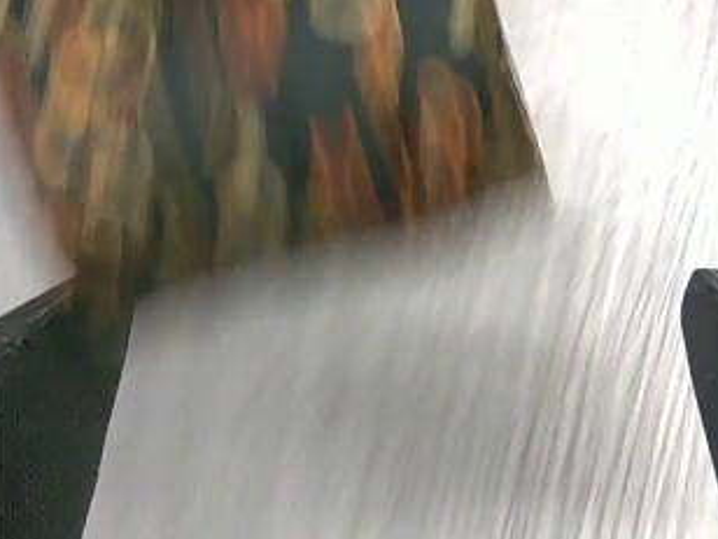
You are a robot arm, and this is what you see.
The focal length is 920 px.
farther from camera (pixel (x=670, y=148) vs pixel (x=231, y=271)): pixel (x=670, y=148)
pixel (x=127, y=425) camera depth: 21cm
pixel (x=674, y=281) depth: 20cm
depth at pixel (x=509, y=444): 21cm
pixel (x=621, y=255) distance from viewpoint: 20cm
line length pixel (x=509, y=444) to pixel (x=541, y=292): 3cm
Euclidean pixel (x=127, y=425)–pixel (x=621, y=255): 12cm
